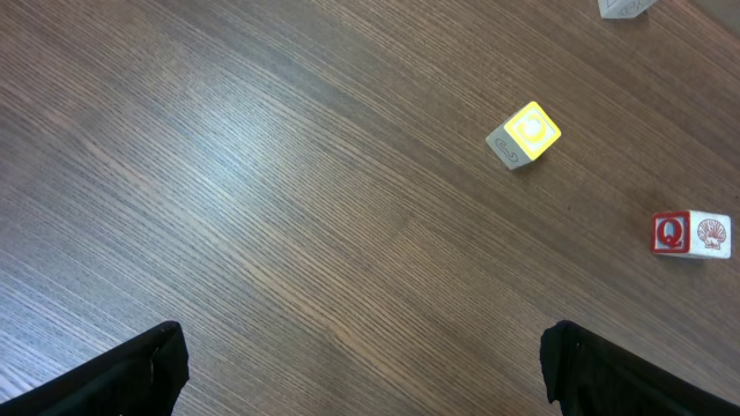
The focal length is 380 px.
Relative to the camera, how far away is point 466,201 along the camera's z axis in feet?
0.870

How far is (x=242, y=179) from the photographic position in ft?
0.821

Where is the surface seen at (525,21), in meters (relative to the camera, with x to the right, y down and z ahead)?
(0.119, -0.146, 0.289)

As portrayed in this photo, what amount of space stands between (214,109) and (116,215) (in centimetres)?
9.3

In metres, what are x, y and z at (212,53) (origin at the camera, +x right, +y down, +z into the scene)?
(-0.111, -0.108, 0.259)

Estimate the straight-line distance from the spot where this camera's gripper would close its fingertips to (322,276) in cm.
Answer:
15.6

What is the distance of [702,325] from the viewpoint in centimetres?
27.3

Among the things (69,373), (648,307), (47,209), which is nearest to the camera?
(69,373)

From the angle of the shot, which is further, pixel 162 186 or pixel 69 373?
pixel 162 186

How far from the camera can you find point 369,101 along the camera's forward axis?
10.51 inches

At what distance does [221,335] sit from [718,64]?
433 millimetres

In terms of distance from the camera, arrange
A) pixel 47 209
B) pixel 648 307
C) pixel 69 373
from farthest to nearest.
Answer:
pixel 648 307
pixel 47 209
pixel 69 373

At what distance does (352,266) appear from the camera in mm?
251

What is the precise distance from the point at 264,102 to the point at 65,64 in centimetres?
13.2

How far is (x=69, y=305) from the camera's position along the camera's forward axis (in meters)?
0.229

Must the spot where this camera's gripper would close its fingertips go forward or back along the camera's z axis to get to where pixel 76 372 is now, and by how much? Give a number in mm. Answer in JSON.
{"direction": "back", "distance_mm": 29}

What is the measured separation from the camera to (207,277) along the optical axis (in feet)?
0.787

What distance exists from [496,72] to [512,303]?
170 mm

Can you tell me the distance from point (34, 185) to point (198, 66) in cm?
12.8

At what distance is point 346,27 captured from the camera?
272 mm

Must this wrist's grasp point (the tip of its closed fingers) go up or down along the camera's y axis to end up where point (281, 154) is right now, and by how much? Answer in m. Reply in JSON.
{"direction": "up", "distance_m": 0.071}

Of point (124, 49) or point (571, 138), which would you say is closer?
point (124, 49)

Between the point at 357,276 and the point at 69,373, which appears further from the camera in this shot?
the point at 357,276

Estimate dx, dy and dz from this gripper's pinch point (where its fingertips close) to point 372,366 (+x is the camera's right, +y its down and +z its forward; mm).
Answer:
(2, 69, 149)

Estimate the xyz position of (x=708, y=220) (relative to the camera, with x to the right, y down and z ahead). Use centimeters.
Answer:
(22.8, 0.7, 25.1)

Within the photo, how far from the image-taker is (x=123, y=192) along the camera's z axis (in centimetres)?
24.1

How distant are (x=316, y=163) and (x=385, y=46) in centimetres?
10.1
